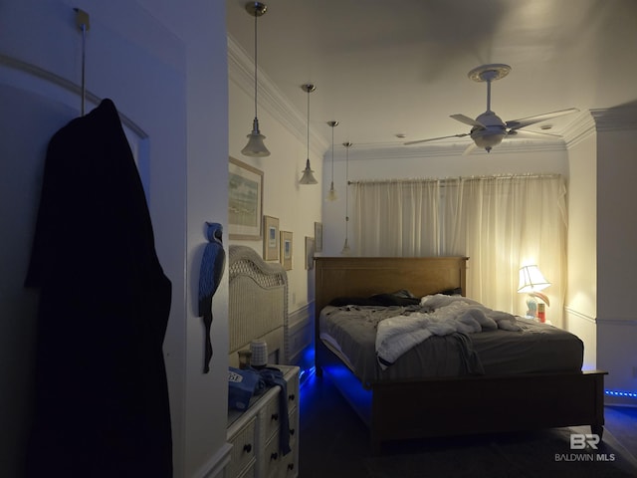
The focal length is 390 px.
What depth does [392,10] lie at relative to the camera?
217cm

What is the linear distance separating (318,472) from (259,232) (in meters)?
1.75

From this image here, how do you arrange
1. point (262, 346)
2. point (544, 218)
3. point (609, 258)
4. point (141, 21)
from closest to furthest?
point (141, 21) < point (262, 346) < point (609, 258) < point (544, 218)

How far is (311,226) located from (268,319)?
1903 millimetres

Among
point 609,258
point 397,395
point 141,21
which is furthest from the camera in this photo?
point 609,258

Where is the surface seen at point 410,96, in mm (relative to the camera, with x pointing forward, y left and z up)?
(3408, -795, 1234)

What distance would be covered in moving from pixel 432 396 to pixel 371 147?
3.32 metres

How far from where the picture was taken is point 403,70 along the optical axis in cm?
289

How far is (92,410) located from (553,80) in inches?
142

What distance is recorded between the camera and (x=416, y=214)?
511cm

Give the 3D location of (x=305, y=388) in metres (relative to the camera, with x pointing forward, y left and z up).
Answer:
(4.09, 0.14, -1.55)

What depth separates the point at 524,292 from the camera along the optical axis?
4578mm

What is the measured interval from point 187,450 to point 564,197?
4968 mm

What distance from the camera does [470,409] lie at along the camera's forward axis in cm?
282

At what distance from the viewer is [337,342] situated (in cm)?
361

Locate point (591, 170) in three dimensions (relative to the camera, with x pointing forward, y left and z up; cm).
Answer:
(407, -282, 70)

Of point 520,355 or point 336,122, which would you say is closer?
point 520,355

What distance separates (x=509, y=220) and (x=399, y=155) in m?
1.59

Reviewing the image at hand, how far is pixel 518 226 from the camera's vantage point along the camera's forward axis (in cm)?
483

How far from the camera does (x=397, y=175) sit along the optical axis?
17.1ft

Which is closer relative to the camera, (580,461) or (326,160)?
(580,461)

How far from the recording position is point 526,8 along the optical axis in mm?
2119

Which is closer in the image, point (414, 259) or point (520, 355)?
point (520, 355)
